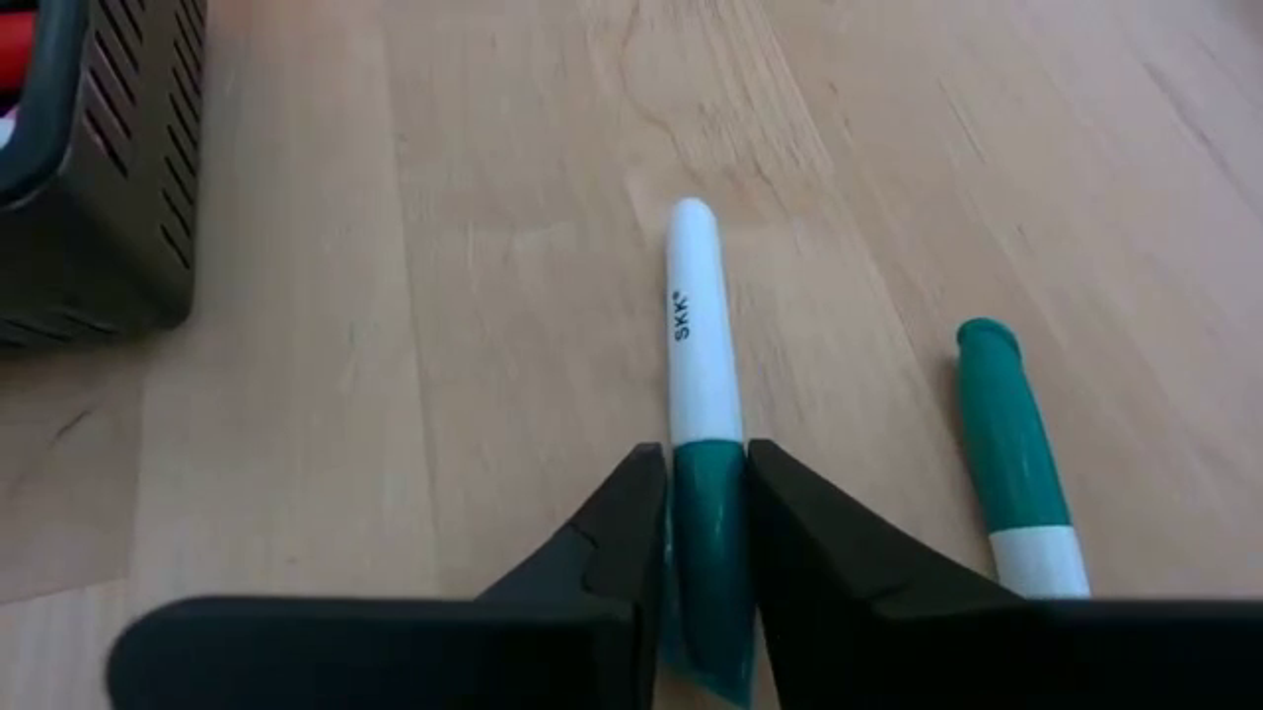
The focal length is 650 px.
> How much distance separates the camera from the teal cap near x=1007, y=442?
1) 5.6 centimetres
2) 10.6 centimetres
2) 10.6 centimetres
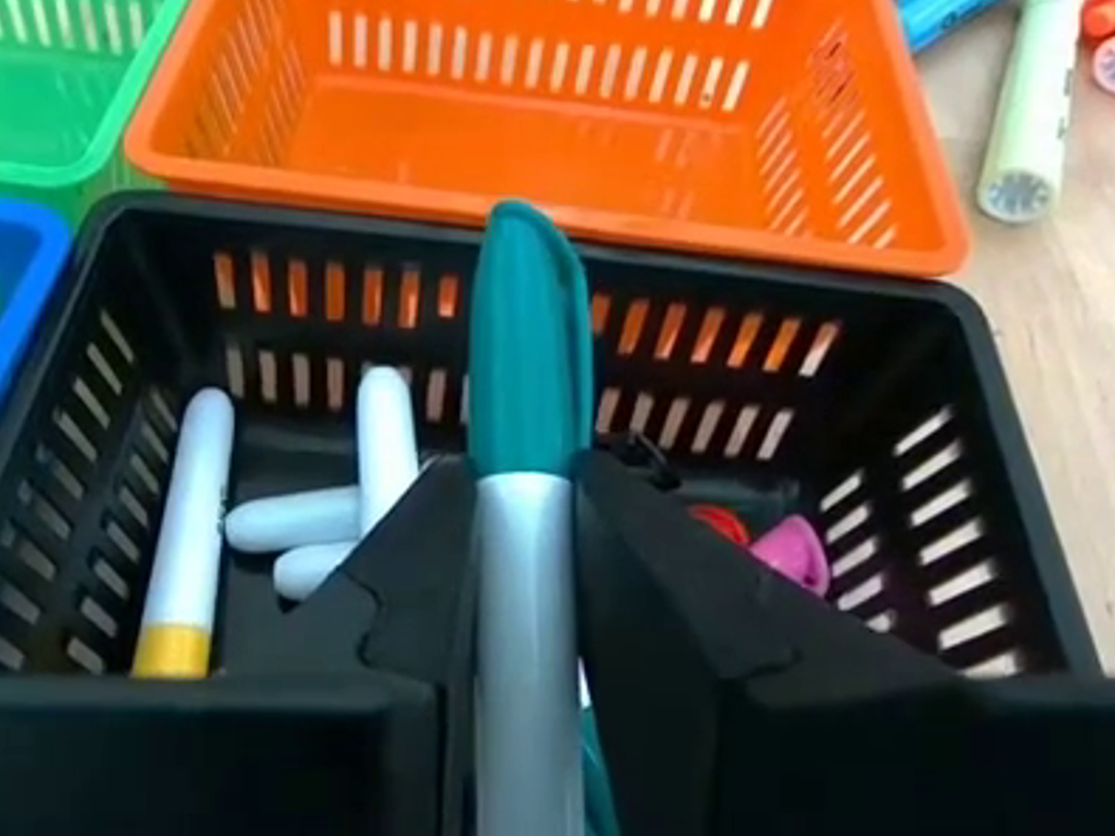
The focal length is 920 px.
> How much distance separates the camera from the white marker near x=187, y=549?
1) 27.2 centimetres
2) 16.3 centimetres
2) 16.3 centimetres
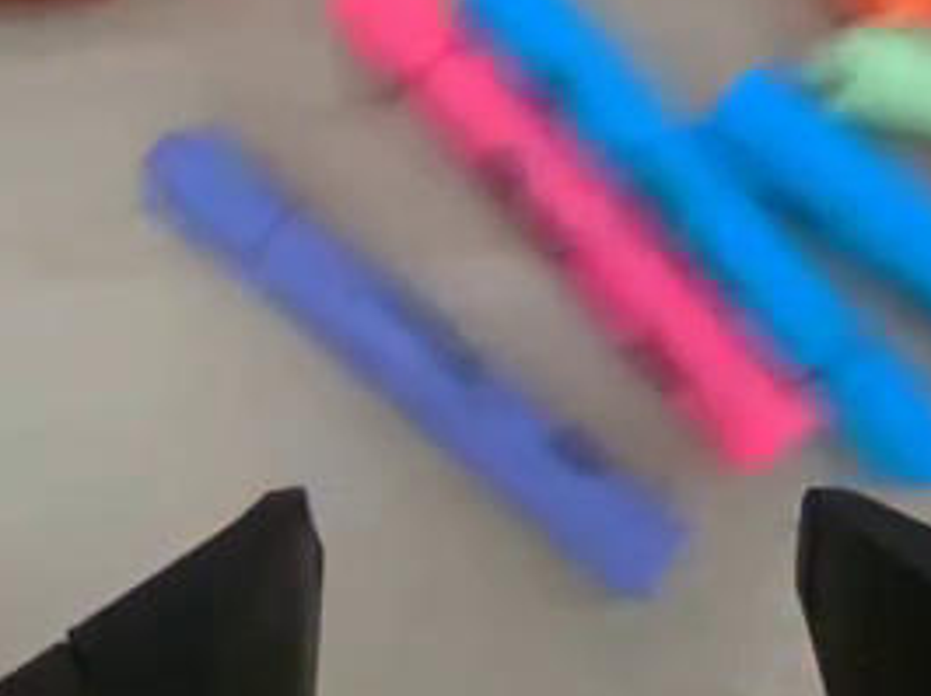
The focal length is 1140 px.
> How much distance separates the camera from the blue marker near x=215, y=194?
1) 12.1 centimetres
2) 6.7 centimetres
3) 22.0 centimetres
3) 22.0 centimetres
